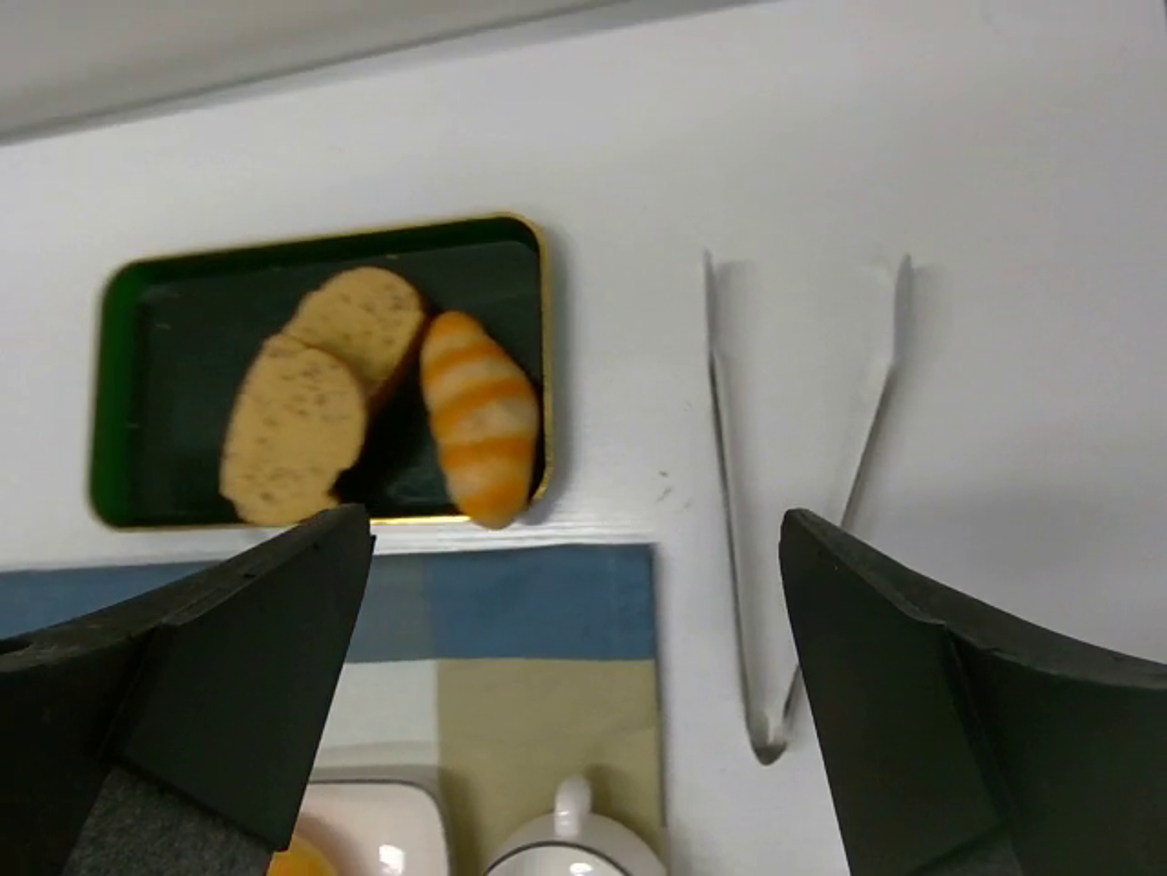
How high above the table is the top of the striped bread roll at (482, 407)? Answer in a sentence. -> Measured up from the table, the highest point of the striped bread roll at (482, 407) is at 4.5 cm.
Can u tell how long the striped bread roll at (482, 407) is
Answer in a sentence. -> From one end to the other, the striped bread roll at (482, 407) is roughly 12.7 cm.
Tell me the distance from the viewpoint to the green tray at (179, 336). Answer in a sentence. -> Along the camera's viewing axis, the green tray at (179, 336) is 48.2 cm out.
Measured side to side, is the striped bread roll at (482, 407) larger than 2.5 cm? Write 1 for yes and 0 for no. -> 1
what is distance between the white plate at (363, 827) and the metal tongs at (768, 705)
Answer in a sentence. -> distance from the white plate at (363, 827) to the metal tongs at (768, 705) is roughly 23.9 cm
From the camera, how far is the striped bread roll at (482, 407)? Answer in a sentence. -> Along the camera's viewing axis, the striped bread roll at (482, 407) is 39.0 cm out.
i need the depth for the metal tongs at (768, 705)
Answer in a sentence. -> The metal tongs at (768, 705) lies at roughly 38.3 cm from the camera.
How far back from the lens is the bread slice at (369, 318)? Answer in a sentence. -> Looking through the camera, the bread slice at (369, 318) is about 43.2 cm away.
